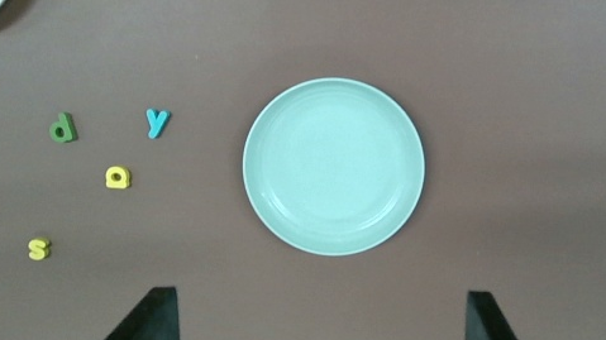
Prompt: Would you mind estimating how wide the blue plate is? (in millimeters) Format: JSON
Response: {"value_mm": 198}

